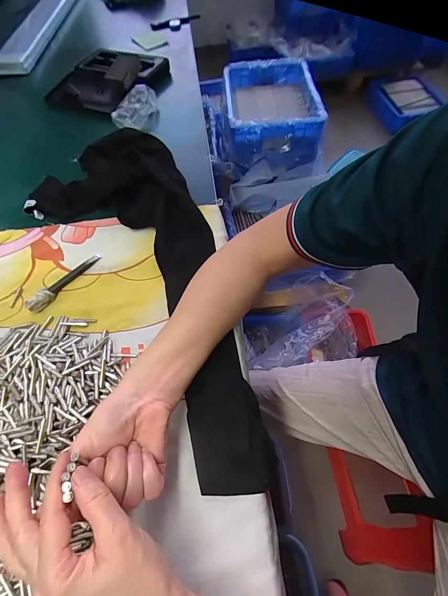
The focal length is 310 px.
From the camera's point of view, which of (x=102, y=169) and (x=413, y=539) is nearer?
(x=102, y=169)

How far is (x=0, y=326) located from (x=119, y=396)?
8.87 inches

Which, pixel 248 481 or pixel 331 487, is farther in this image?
pixel 331 487

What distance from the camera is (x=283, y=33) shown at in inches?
57.11

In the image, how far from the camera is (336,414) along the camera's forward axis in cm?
51.6

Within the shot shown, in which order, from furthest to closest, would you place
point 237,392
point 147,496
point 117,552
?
point 237,392 > point 147,496 > point 117,552

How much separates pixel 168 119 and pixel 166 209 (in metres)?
0.307

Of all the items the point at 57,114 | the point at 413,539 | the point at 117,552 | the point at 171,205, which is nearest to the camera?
the point at 117,552

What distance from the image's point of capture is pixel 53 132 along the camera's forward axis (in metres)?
0.681

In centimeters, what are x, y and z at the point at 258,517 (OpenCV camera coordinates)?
(3.0, 18.6, 26.0)

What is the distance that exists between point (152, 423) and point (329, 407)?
0.371m

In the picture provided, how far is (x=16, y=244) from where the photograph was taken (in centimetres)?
44.1

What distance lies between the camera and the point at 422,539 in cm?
51.5

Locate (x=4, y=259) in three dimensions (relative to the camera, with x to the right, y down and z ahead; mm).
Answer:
(-307, -54, 431)

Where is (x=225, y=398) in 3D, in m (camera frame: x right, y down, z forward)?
(0.001, 0.101, 0.310)

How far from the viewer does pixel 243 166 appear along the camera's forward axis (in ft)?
3.344

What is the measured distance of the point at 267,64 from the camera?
1.049m

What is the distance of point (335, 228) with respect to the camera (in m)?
0.255

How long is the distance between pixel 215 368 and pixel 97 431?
13.2 centimetres

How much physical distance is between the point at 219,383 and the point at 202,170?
1.274ft

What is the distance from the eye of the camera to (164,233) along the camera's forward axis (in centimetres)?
41.6

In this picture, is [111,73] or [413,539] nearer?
[413,539]

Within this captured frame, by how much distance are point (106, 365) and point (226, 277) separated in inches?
6.30
